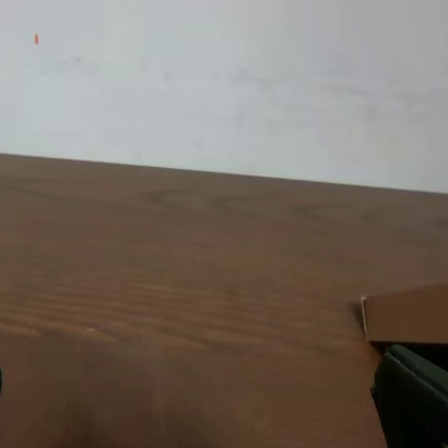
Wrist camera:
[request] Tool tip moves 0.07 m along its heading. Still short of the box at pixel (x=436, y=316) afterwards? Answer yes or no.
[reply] Yes.
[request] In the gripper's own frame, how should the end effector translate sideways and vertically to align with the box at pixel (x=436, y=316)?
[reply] Right: 16.9 cm; down: 10.1 cm.
